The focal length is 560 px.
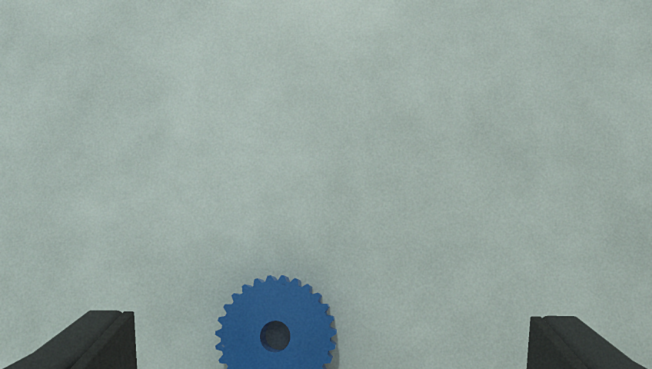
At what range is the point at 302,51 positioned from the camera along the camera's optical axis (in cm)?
20.9

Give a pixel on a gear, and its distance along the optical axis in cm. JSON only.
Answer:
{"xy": [266, 308], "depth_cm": 17.8}

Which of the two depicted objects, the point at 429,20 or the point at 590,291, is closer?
the point at 590,291

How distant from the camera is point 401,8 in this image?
0.210 meters

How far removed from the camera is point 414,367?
18.3 centimetres

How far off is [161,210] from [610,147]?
0.159m

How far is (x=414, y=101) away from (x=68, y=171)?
0.128m

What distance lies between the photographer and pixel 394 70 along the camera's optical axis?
205 mm

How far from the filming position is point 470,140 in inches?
7.81

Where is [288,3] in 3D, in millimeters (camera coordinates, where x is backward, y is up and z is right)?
(-213, 69, -14)

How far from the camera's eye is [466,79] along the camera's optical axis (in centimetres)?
20.3

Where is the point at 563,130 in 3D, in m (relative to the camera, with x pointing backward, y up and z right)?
(-0.198, 0.019, 0.084)

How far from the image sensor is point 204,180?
0.200m

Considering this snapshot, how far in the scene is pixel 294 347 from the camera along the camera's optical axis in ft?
0.575

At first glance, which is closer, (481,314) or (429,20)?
(481,314)

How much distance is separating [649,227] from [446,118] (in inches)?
3.03

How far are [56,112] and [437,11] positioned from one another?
146 millimetres

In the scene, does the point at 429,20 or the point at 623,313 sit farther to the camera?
the point at 429,20
